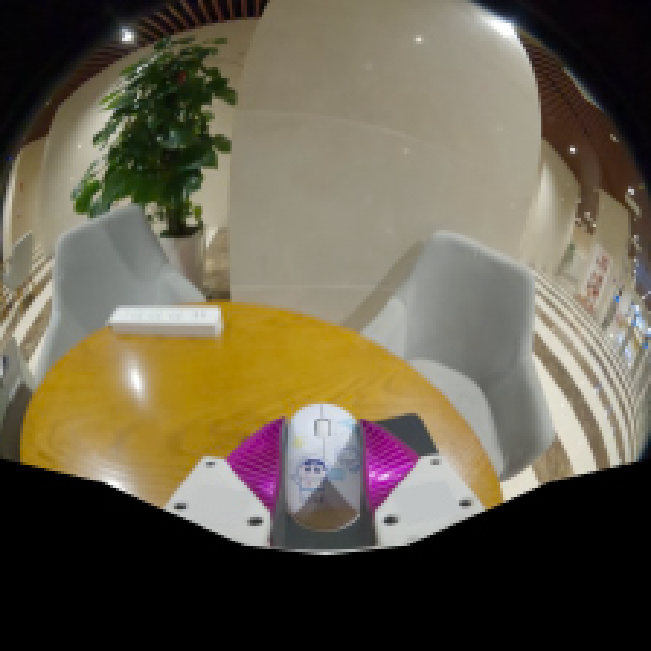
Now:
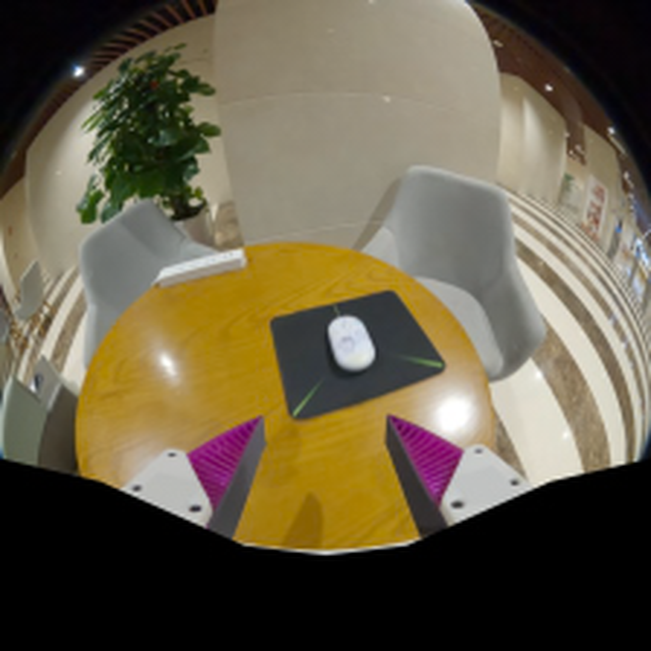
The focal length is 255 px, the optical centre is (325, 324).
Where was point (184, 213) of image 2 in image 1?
[178, 231]
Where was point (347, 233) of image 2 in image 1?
[350, 296]
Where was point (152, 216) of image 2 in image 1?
[137, 228]
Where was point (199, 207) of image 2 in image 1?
[194, 228]
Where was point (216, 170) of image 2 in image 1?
[220, 189]
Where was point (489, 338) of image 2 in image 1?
[491, 438]
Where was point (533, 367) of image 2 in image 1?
hidden
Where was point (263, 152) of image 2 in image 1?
[273, 180]
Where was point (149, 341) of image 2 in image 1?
[86, 410]
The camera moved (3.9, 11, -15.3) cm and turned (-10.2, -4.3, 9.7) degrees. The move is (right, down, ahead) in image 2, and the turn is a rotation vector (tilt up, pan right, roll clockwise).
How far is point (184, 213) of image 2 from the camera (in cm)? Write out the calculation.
In image 1: (178, 231)
Lens distortion: too large to triangulate
Depth ≈ 151.4 cm
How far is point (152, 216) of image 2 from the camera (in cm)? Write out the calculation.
In image 1: (137, 228)
Lens distortion: too large to triangulate
Depth ≈ 88.5 cm
